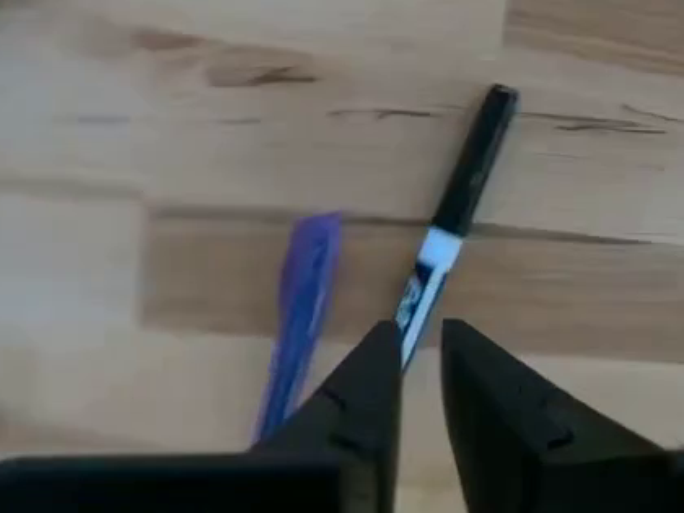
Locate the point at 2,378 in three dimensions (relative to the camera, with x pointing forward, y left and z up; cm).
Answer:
(16.6, 10.3, -3.7)

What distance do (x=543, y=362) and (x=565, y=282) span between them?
29 millimetres

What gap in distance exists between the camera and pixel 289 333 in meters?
0.169

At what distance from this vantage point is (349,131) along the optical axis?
0.160m

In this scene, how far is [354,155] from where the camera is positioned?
162mm

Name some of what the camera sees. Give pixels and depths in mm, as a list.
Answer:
- purple marker [302, 315]: 167 mm
- black-capped marker [461, 201]: 160 mm

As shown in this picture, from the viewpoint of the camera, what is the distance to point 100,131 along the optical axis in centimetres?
15.4

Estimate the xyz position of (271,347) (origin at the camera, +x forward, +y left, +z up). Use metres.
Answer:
(0.172, 0.022, -0.029)

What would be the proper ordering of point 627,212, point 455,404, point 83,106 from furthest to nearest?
point 627,212 → point 83,106 → point 455,404

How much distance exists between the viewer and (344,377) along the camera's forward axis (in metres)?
0.078

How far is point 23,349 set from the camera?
0.165 m

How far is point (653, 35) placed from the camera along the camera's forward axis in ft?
0.530

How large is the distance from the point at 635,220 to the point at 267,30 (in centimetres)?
13.4

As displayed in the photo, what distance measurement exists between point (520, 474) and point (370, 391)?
0.022m

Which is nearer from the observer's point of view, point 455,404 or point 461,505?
point 455,404

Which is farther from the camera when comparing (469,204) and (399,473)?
(399,473)

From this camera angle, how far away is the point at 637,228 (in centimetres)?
17.4

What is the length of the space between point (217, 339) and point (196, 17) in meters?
0.096
